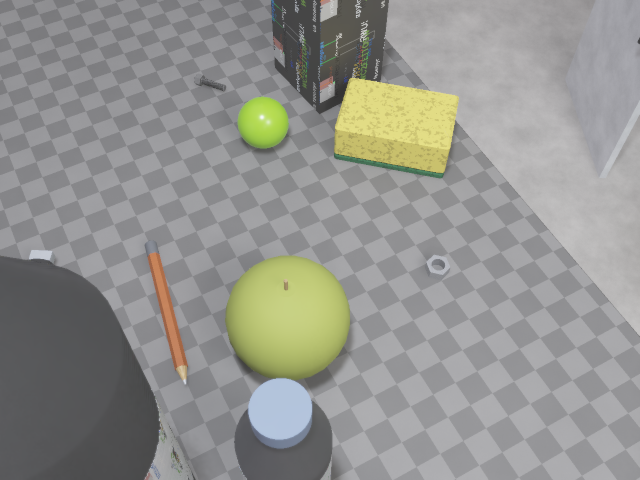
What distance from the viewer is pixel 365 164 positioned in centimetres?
61.0

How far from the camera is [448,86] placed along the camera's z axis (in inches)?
63.58

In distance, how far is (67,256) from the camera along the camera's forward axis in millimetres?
559

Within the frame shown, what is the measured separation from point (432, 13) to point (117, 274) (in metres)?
1.40

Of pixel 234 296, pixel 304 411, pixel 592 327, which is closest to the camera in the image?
pixel 304 411

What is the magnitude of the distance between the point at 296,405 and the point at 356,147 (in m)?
0.30

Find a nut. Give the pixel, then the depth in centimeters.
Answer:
(439,262), 55.3 centimeters

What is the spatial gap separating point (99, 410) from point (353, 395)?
0.895ft

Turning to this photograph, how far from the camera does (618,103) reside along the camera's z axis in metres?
1.37

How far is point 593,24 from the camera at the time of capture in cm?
146.4

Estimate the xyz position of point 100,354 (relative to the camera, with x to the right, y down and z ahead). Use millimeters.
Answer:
(-76, 40, 252)

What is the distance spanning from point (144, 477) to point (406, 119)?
0.37m

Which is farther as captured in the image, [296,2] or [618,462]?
[296,2]

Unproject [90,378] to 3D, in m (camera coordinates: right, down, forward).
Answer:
(-0.078, 0.047, 0.246)

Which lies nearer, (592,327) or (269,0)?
(592,327)

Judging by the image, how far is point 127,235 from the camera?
22.44 inches

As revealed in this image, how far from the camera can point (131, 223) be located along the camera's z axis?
576 millimetres

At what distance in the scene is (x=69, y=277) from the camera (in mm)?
266

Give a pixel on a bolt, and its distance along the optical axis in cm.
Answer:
[204, 81], 65.5 cm
